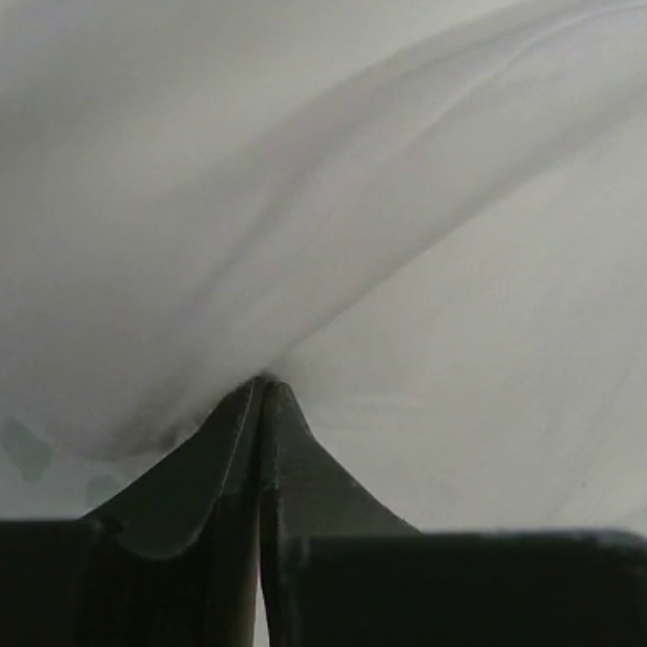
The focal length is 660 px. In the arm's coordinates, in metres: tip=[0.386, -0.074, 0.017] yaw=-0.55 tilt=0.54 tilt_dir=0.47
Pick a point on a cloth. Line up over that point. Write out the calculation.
Cloth: pixel (453, 149)
Spot straight below the gripper: (257, 379)
Error right in the picture ≈ 0.045 m
Error up in the picture ≈ 0.051 m
Picture right, in the arm's axes = (cos(yaw), sin(yaw)) = (cos(-0.55), sin(-0.55)) = (0.853, -0.523)
Picture up, in the arm's axes = (-sin(yaw), cos(yaw)) = (0.523, 0.853)
Move = error right × picture right + error up × picture up = 0.045 × (0.853, -0.523) + 0.051 × (0.523, 0.853) = (0.065, 0.020) m
New position = tip + move = (0.386, -0.074) + (0.065, 0.020) = (0.451, -0.054) m
Length of the move = √(0.065² + 0.020²) = 0.068 m
Already lined up (within 0.02 m)? 0.068 ≥ 0.02, so no
